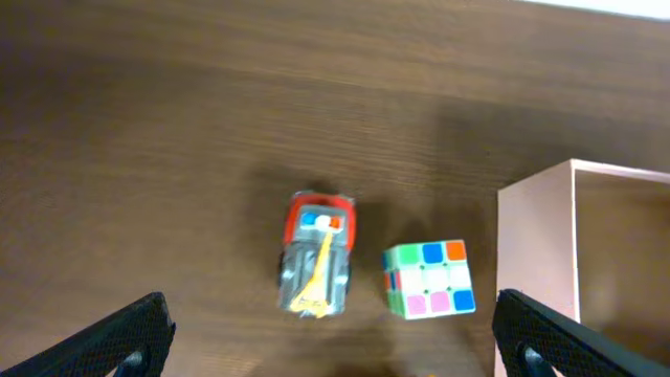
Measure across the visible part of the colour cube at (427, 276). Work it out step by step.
True size ≈ 5.6 cm
Opposite edges: (424, 243), (432, 317)
Size in the image = sqrt((432 - 424)^2 + (317 - 243)^2) = 74 px
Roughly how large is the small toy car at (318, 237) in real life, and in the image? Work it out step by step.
True size ≈ 9.4 cm
Opposite edges: (310, 316), (323, 194)
Size in the image = sqrt((323 - 310)^2 + (316 - 194)^2) = 123 px
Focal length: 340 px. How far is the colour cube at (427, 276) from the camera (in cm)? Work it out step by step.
Depth = focal length * true size / size in the image = 340 * 5.6 / 74 = 25.7 cm
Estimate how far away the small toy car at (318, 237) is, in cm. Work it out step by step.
Depth = focal length * true size / size in the image = 340 * 9.4 / 123 = 26.0 cm
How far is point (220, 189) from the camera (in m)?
0.332
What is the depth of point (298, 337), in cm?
30.2
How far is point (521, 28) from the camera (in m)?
0.403
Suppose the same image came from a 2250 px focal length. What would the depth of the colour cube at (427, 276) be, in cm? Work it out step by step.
Depth = focal length * true size / size in the image = 2250 * 5.6 / 74 = 170.3 cm
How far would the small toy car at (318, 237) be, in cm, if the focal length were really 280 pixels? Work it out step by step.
Depth = focal length * true size / size in the image = 280 * 9.4 / 123 = 21.4 cm
